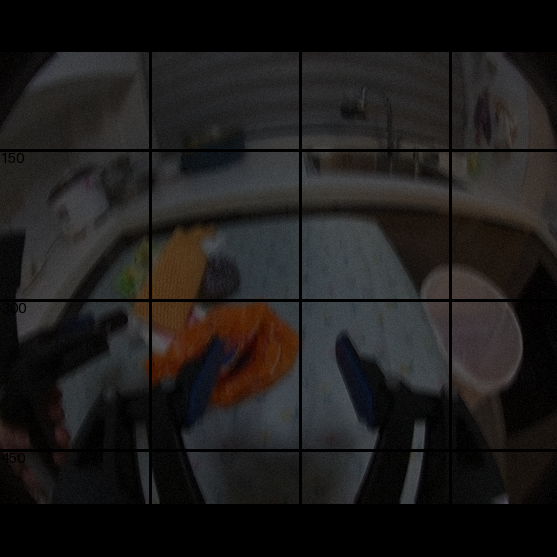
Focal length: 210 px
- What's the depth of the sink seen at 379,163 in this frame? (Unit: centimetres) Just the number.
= 76.1
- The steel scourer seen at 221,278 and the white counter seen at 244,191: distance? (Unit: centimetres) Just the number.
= 26.6
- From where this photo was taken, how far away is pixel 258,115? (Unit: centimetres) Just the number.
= 76.7
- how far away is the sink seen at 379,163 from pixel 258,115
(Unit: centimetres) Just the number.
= 59.4
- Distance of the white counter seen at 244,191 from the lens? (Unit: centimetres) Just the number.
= 46.3
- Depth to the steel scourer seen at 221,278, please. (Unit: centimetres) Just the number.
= 29.8
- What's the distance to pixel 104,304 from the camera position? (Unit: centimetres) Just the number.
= 35.2
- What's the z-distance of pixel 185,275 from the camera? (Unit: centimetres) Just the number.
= 25.9
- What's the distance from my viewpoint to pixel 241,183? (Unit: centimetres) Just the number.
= 51.1
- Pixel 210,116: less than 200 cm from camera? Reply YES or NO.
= YES
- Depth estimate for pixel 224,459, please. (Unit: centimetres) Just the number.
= 15.6
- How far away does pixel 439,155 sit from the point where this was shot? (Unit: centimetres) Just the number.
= 68.4
